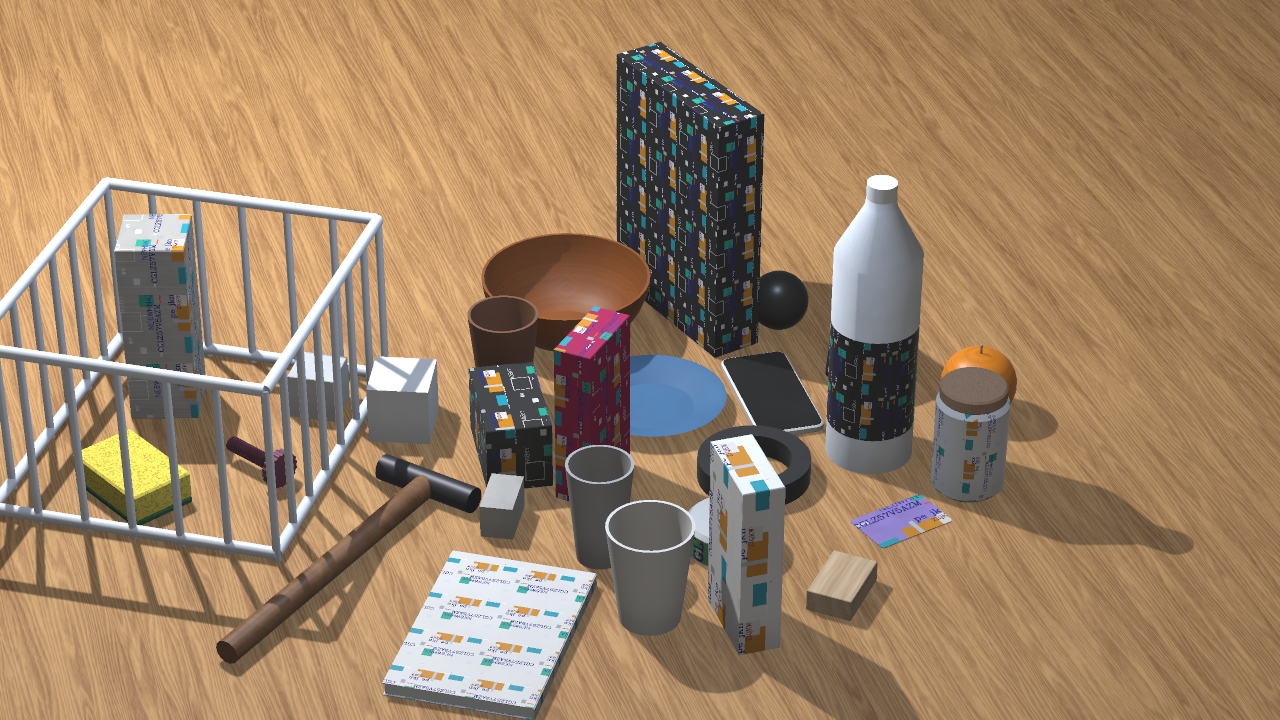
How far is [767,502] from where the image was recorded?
9.043ft

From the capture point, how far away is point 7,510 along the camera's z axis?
9.885 feet

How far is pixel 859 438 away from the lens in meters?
3.069

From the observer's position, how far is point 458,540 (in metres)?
2.993

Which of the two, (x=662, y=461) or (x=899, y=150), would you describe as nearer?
(x=662, y=461)

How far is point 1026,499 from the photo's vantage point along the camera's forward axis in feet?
10.018

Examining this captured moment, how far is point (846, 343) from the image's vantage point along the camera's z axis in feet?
9.909

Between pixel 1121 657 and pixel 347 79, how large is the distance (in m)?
1.405

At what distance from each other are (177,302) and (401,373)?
0.776 ft

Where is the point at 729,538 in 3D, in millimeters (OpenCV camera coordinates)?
(82, 163, 2807)

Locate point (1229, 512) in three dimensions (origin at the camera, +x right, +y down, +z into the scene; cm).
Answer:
(58.2, 15.1, 303.6)

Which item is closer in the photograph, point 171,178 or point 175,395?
point 175,395

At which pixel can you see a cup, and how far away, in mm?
(650,563), 2808 mm

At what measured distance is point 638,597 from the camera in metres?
2.837

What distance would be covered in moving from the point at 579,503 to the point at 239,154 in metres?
0.927

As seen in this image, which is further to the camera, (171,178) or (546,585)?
(171,178)

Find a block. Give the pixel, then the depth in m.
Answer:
(402, 400), 3.106 m

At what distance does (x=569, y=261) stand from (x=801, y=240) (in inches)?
11.33

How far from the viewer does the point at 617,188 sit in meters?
3.344
